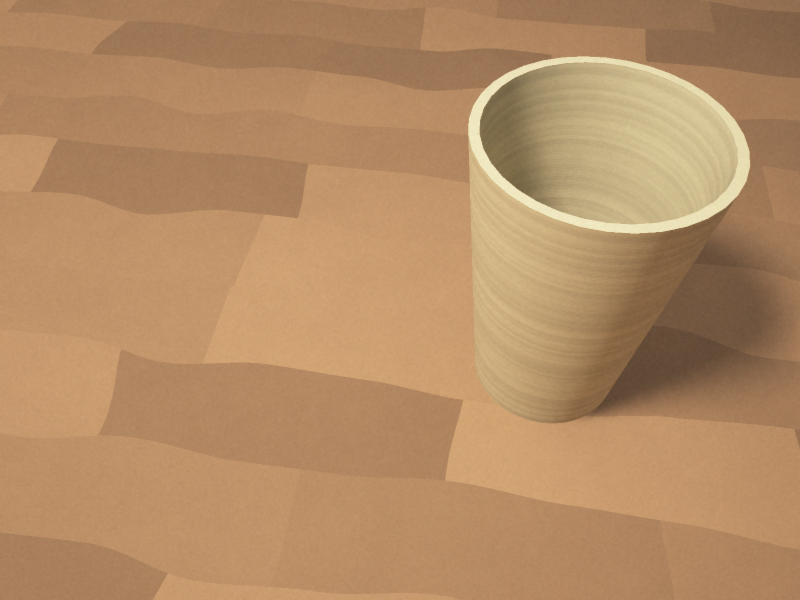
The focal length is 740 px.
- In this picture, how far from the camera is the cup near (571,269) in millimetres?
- 189 millimeters
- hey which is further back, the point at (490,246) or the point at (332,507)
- The point at (332,507)
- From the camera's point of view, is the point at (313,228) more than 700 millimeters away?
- No
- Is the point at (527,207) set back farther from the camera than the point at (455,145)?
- No
